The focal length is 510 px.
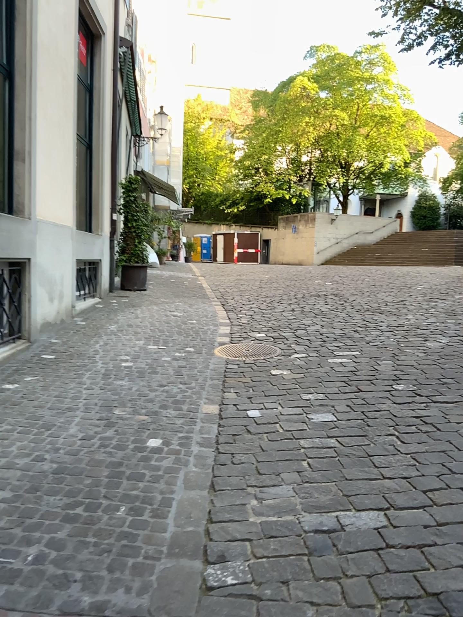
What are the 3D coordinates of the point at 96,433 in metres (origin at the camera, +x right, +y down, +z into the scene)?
(-0.82, 0.81, 3.15)

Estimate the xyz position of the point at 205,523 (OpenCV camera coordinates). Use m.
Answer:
(-0.11, 0.98, 2.27)

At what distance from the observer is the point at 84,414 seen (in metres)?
3.46

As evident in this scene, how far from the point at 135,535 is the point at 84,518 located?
0.87ft

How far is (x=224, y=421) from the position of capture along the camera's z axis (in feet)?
11.2

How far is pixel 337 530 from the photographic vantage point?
2.22 metres

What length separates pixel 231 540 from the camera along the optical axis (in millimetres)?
2146

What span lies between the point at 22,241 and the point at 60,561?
3281mm

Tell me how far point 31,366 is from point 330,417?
2.61m

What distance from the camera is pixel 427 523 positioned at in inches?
90.7

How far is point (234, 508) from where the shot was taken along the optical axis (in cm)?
238

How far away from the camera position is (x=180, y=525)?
7.35 feet

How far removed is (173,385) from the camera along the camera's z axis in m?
4.12

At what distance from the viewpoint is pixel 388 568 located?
2004 millimetres

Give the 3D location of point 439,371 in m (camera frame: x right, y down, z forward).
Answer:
(1.87, 0.62, 4.61)

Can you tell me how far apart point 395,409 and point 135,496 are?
2085 millimetres

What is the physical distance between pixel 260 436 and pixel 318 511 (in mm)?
877
